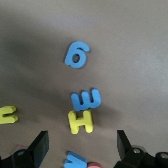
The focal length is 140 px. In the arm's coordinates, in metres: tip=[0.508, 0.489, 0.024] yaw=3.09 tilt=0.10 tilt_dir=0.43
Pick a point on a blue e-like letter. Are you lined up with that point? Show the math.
Blue e-like letter: at (85, 98)
Where the gripper would land: (85, 126)
Gap right in the picture ≈ 0.002 m
Gap up in the picture ≈ 0.039 m
Picture right, in the arm's axes = (cos(yaw), sin(yaw)) = (cos(3.09), sin(3.09)) = (-0.999, 0.052)
Picture up, in the arm's axes = (-sin(yaw), cos(yaw)) = (-0.052, -0.999)
Move = gap right × picture right + gap up × picture up = 0.002 × (-0.999, 0.052) + 0.039 × (-0.052, -0.999) = (-0.004, -0.039) m
Goal = tip + move = (0.508, 0.489) + (-0.004, -0.039) = (0.504, 0.450) m
Length of the move = √((-0.004)² + (-0.039)²) = 0.039 m
Lined up (within 0.02 m)? 0.039 ≥ 0.02, so no
